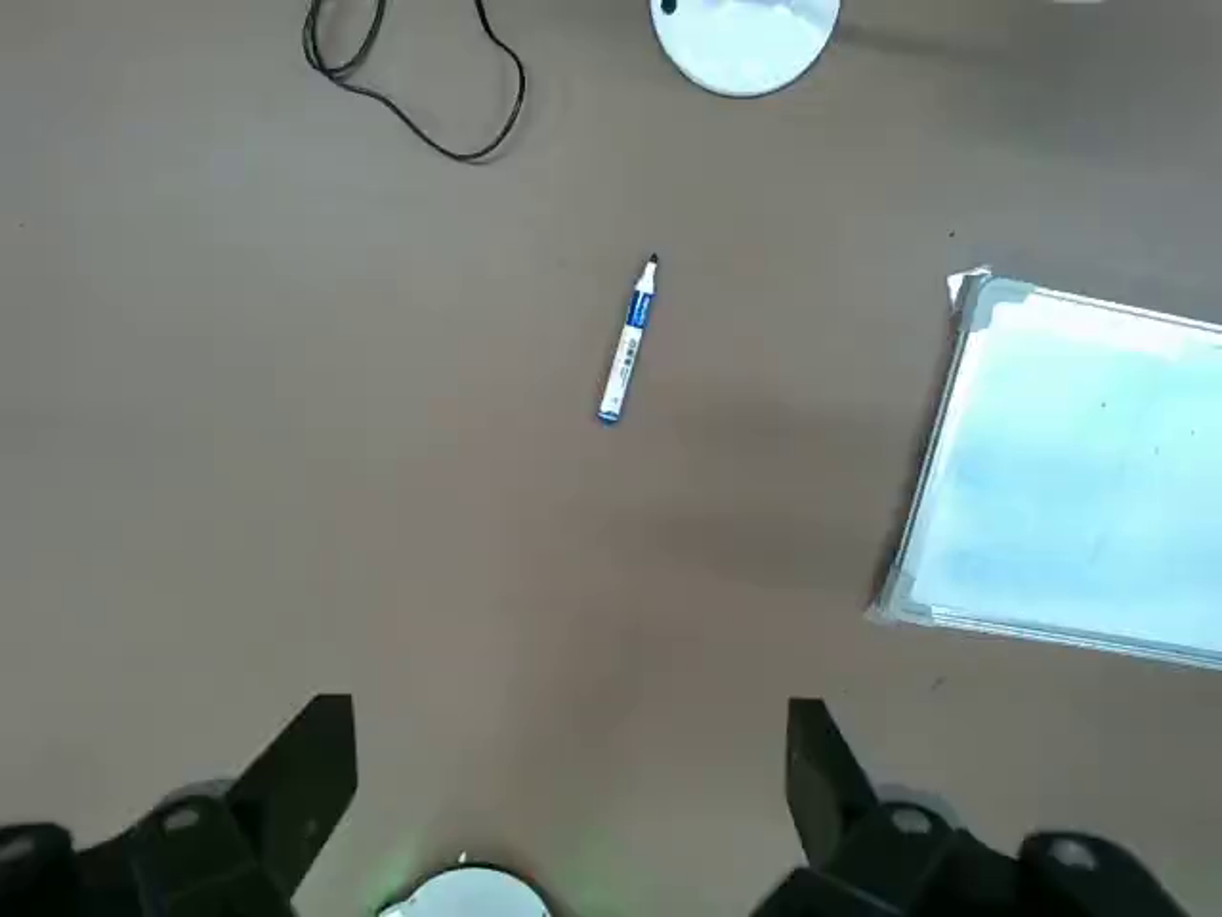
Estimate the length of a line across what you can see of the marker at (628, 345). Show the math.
Physical size ≈ 13.8 cm
Edge pixels: (606, 423), (655, 254)
Apparent size = sqrt((655 - 606)^2 + (423 - 254)^2) = 176 px
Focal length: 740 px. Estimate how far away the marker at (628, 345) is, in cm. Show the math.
Depth = focal length * physical size / apparent size = 740 * 13.8 / 176 = 58.0 cm
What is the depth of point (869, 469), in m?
0.625
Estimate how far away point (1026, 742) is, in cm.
68.9
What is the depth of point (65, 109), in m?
0.542
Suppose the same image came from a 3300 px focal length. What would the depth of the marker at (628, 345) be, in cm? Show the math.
Depth = focal length * physical size / apparent size = 3300 * 13.8 / 176 = 258.8 cm
